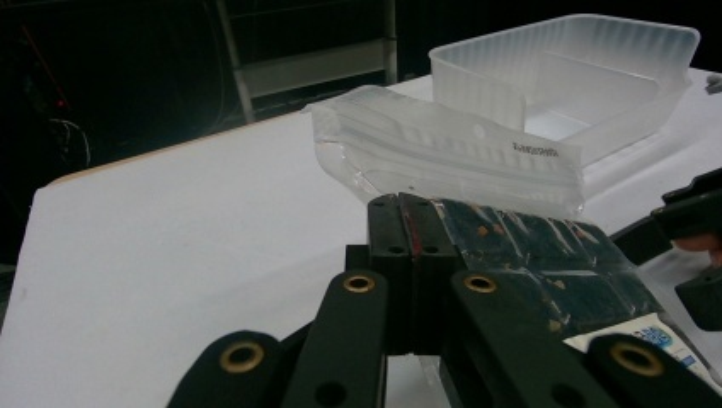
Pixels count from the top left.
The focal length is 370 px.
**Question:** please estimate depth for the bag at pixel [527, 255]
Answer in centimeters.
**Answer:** It's roughly 10.9 cm from the lens.

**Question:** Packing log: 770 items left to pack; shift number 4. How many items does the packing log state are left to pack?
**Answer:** The packing log states that 770 items are left to pack.

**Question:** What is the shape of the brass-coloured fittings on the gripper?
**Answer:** Round, ring-like.

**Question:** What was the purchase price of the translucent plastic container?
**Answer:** The price of the container cannot be determined from the photo.

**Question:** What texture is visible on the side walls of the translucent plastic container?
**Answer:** The side walls of the container have vertical ribs.

